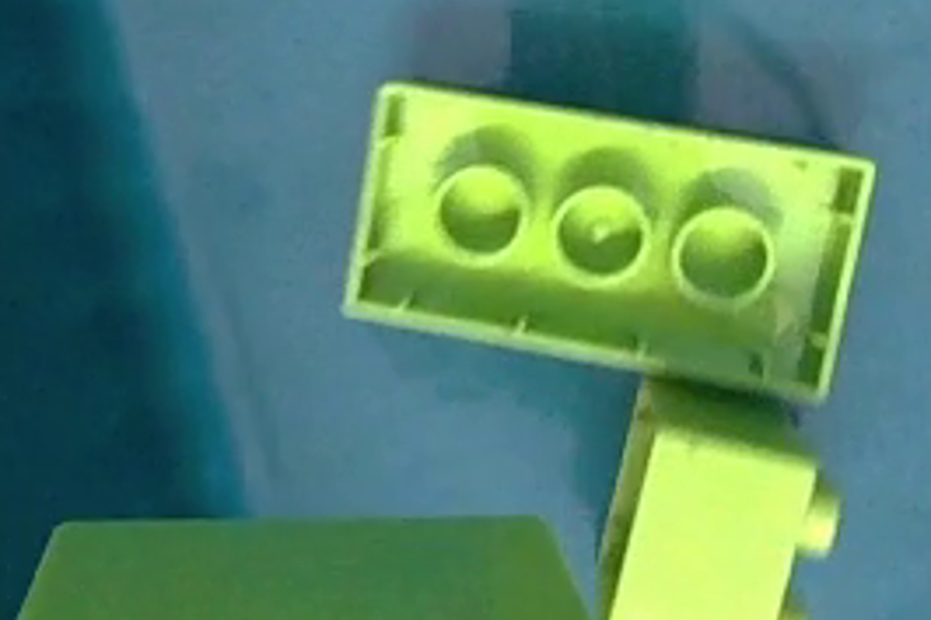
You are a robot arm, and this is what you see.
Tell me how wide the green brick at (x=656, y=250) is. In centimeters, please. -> 3.2 centimeters
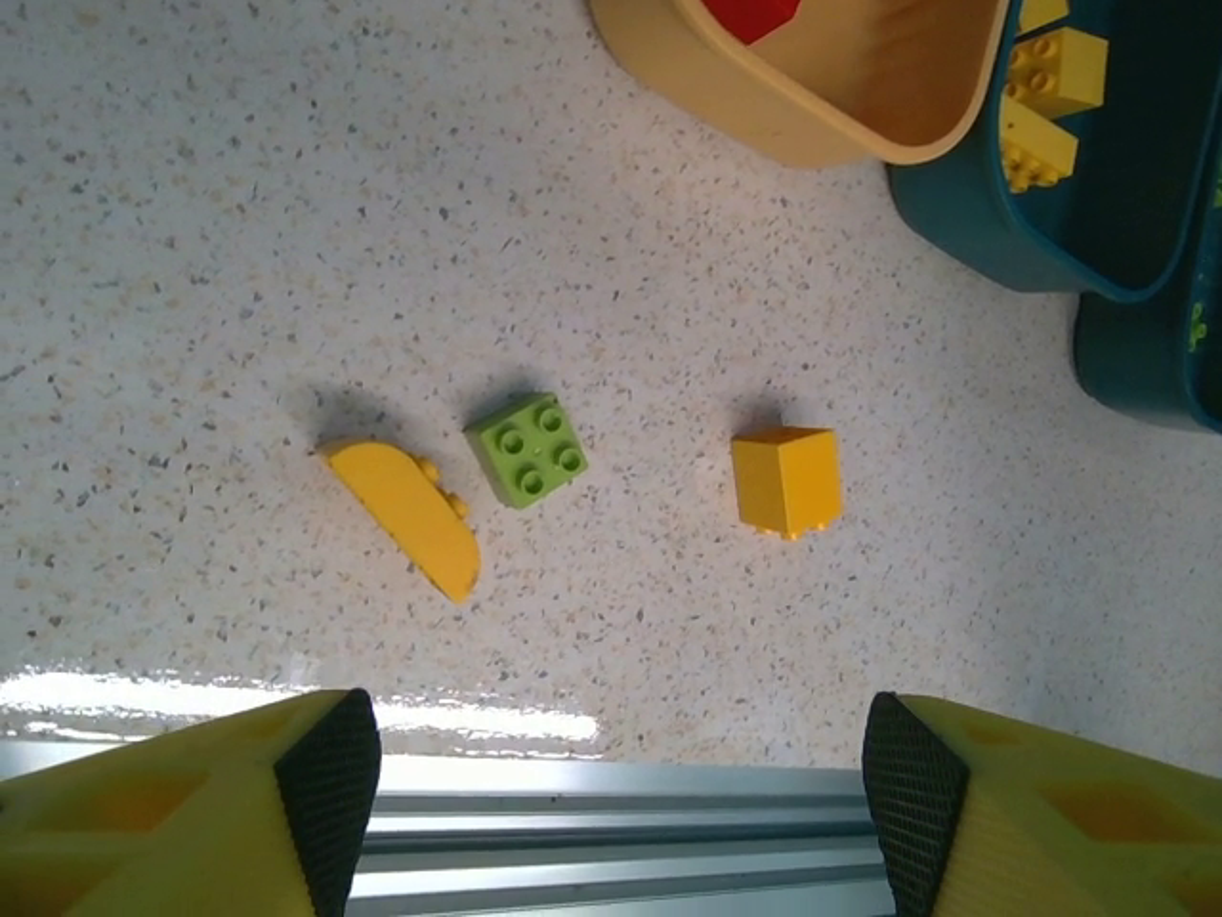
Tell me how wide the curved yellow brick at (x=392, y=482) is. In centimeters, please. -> 2.0 centimeters
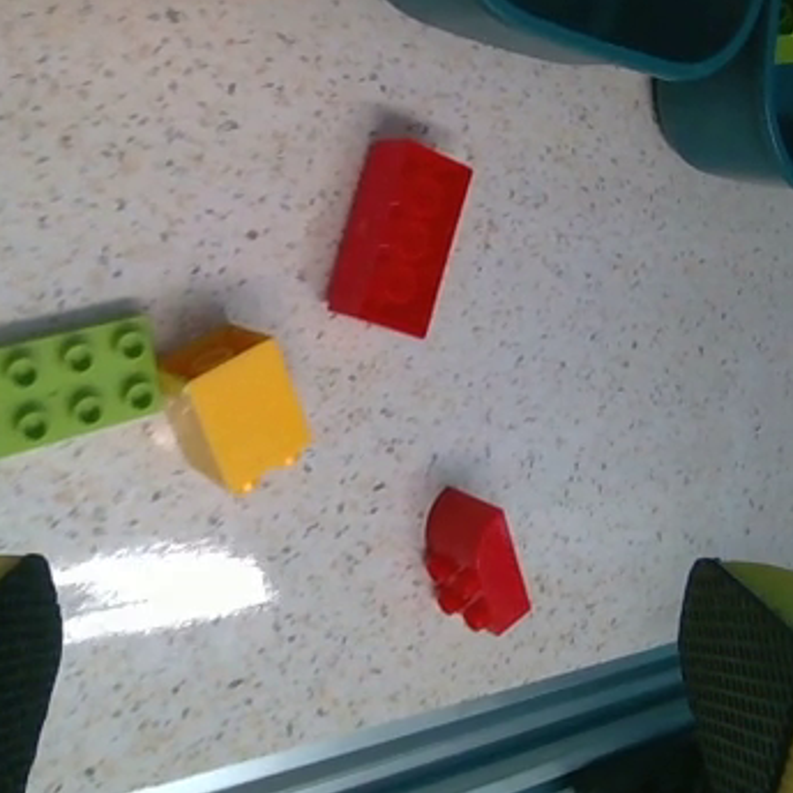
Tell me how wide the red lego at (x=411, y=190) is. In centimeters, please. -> 3.7 centimeters
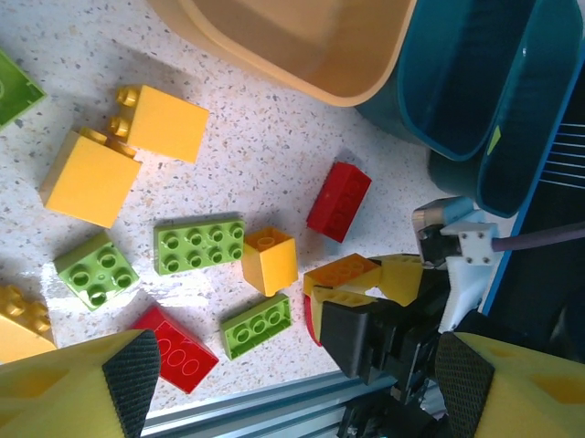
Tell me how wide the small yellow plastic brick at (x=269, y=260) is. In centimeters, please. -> 4.2 centimeters
